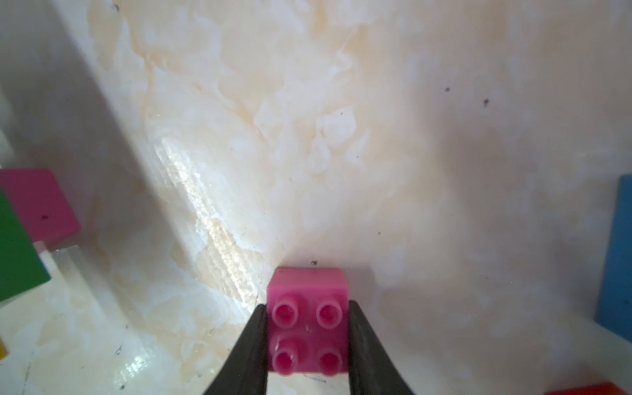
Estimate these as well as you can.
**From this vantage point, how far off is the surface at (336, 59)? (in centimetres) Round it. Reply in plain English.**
The depth of the surface at (336, 59) is 10 centimetres.

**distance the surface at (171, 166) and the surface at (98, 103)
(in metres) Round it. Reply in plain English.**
Measured in 3D, the distance from the surface at (171, 166) to the surface at (98, 103) is 0.04 metres.

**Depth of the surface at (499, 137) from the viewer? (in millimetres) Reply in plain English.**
The estimated depth of the surface at (499, 137) from the camera is 99 millimetres.

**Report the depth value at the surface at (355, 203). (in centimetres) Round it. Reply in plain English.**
Relative to the camera, the surface at (355, 203) sits at a depth of 10 centimetres.

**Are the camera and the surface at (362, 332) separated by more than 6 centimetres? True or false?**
True.

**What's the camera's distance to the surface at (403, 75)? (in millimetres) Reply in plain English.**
The camera sees the surface at (403, 75) at a depth of 98 millimetres.

